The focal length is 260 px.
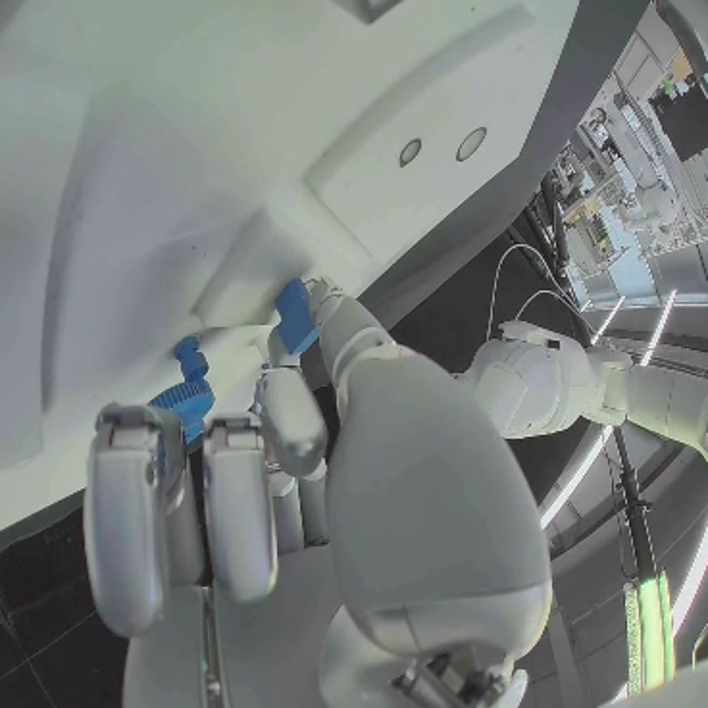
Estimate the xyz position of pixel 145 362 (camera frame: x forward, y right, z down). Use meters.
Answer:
(0.099, -0.098, 0.001)

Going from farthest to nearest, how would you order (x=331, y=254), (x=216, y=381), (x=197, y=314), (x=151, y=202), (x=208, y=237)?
1. (x=216, y=381)
2. (x=331, y=254)
3. (x=197, y=314)
4. (x=208, y=237)
5. (x=151, y=202)

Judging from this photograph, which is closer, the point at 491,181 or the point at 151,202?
the point at 151,202

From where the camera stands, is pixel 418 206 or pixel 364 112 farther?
pixel 418 206

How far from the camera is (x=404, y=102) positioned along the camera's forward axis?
80mm

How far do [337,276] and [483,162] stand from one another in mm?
127

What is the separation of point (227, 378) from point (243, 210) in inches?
5.50

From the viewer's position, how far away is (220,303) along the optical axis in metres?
0.10

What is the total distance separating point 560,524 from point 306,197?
356.9 cm

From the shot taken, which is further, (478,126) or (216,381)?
(216,381)

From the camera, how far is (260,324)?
0.14 metres

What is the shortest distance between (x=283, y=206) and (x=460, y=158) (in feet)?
0.34

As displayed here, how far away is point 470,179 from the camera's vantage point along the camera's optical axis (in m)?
0.17

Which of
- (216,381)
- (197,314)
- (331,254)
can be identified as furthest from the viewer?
(216,381)

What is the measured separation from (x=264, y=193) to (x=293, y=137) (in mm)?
19

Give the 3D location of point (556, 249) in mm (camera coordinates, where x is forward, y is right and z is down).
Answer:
(545, 526, -233)

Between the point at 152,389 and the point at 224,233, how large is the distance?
0.09 metres

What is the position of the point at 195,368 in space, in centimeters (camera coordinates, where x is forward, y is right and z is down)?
(11.3, -7.8, 0.4)

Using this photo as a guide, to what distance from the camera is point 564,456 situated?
1123 mm

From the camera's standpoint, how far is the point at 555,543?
212.9 cm

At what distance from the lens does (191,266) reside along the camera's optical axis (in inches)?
3.26

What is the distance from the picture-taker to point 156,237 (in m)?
0.06

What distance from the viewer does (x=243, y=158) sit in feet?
0.22
